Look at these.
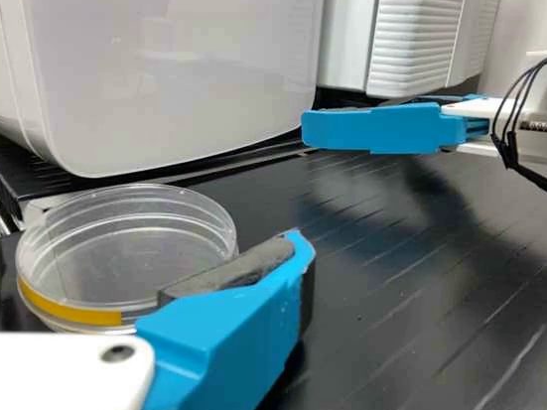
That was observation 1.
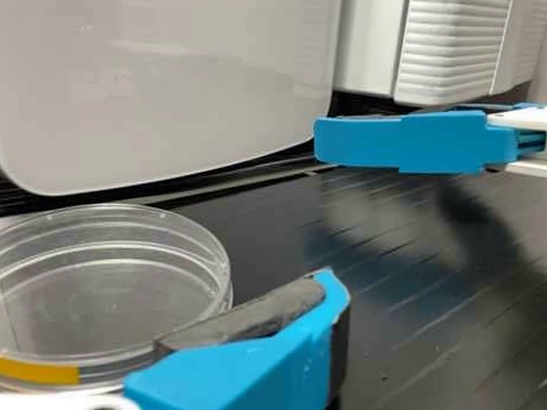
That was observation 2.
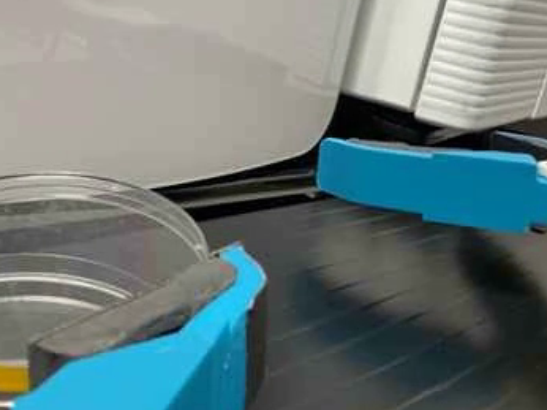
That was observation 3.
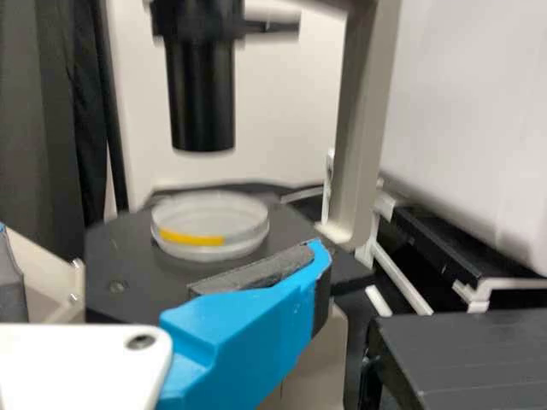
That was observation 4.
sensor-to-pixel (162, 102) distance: 93.6 cm.
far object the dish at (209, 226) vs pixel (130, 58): Pixel (130, 58).
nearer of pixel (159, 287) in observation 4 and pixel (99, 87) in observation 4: Pixel (159, 287) in observation 4.
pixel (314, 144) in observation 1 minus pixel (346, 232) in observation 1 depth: 6.6 cm.
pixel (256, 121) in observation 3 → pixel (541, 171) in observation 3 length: 15.5 cm.
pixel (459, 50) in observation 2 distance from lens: 43.3 cm.
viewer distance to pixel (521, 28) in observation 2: 53.8 cm.
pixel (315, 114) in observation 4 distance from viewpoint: 102.4 cm.
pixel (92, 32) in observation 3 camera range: 29.1 cm.
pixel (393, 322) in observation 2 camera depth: 21.4 cm.
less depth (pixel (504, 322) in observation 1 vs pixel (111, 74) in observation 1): Pixel (504, 322) in observation 1.
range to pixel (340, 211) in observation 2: 32.4 cm.
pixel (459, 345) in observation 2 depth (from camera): 20.3 cm.
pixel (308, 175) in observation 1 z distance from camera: 35.5 cm.
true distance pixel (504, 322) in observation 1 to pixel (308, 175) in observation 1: 18.7 cm.
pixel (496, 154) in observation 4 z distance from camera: 29.8 cm.
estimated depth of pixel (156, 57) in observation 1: 29.4 cm.
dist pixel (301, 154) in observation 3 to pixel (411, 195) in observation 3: 13.9 cm.
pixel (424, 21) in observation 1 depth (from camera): 42.3 cm.
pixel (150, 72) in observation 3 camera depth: 32.4 cm.
